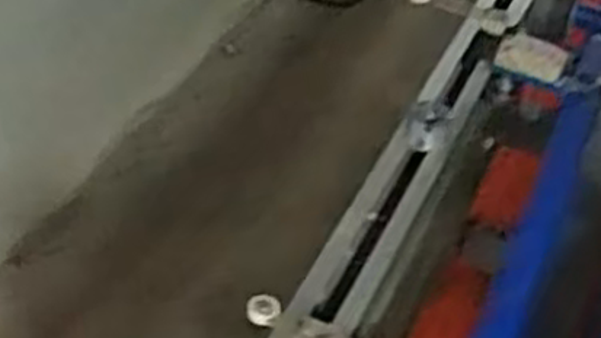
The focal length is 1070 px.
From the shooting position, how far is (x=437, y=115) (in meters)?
0.908

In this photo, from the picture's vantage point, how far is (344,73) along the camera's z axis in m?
2.136

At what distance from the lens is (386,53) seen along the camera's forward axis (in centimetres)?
212.5

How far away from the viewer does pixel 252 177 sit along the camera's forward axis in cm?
178.7

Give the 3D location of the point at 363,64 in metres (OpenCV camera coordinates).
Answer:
(0.123, -0.207, 2.134)

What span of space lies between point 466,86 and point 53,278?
95.9 cm

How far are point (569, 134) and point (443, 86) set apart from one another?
176 millimetres

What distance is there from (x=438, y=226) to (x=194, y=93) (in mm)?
1270

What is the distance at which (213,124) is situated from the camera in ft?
6.750

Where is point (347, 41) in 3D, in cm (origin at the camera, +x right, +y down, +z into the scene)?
(9.3, -25.5, 215.1)

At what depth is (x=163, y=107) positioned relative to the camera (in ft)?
6.783

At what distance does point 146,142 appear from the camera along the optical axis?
80.43 inches

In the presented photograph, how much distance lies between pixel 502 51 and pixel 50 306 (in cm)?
100.8

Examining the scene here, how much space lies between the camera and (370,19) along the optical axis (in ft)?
7.034

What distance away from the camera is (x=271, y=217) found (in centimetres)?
170.9

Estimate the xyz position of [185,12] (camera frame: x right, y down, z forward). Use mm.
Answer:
(-181, -247, 1672)

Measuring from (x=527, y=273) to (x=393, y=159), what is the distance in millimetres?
187

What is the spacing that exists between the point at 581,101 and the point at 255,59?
4.379 ft
